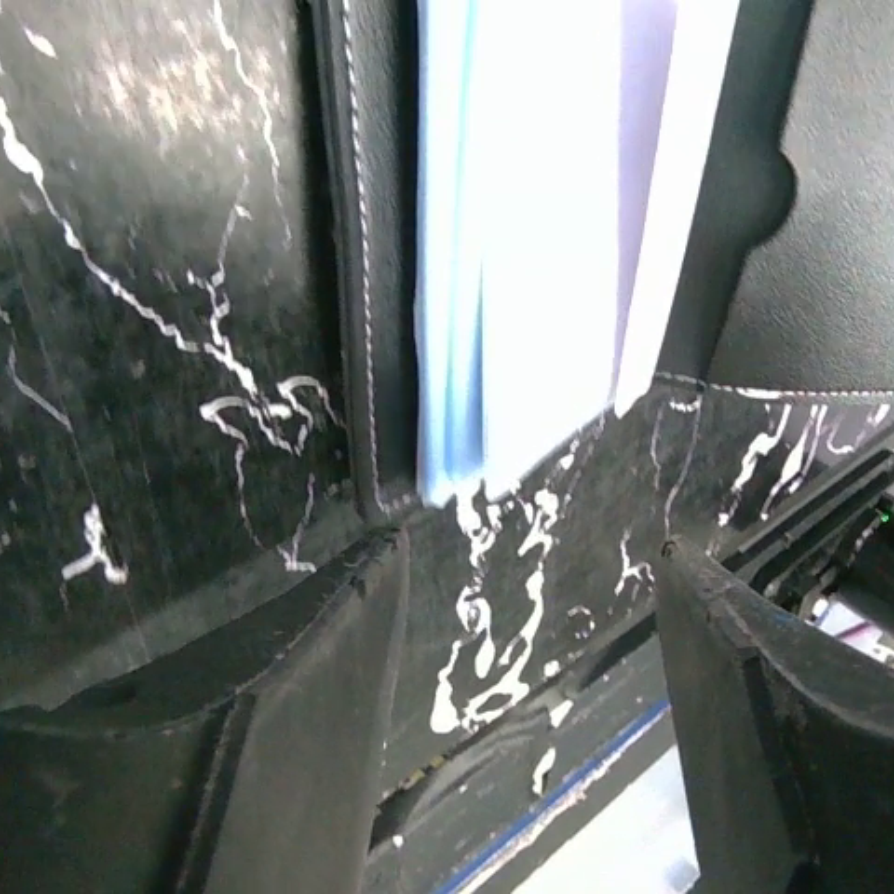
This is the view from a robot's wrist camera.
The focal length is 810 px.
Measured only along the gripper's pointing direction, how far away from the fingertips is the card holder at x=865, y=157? 6.1 centimetres
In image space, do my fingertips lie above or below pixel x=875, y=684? above
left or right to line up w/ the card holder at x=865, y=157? right
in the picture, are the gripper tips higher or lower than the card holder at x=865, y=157 lower
